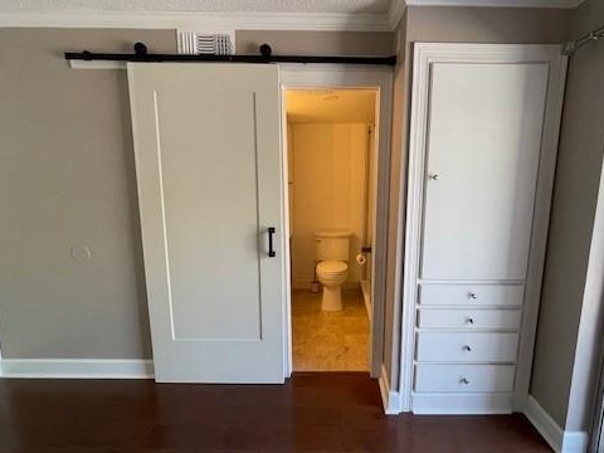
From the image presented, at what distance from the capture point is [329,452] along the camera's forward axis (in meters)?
1.73

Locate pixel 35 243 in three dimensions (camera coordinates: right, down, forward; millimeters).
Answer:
(-1634, 105, 2324)

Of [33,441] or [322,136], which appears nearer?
[33,441]

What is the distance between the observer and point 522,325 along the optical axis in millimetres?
1803

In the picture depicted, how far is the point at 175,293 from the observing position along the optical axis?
2.25 meters

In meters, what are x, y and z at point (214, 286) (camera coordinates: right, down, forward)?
(-0.53, 0.37, 2.22)

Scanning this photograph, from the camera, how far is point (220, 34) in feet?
6.55

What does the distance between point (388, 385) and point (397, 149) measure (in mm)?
1381

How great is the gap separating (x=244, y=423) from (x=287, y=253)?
0.99 m

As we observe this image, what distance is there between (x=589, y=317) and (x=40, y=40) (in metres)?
3.21

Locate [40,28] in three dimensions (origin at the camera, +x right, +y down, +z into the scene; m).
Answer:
(-1.44, -1.10, 2.08)

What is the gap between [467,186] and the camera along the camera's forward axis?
5.54 ft

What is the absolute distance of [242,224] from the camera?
6.98 feet

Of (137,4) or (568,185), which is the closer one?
(568,185)

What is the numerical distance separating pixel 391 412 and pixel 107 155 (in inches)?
88.7

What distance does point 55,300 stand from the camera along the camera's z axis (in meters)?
2.39

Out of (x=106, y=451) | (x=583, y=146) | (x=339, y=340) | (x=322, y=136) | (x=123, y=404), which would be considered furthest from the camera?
(x=322, y=136)

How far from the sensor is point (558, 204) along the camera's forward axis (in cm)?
164

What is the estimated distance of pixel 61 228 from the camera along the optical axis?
2.29 meters

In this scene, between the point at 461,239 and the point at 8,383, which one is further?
the point at 8,383

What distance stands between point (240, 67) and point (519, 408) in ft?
8.25

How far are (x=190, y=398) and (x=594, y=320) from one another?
2.26 m

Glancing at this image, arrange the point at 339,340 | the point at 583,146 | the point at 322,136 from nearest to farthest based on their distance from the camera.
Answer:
the point at 583,146
the point at 339,340
the point at 322,136
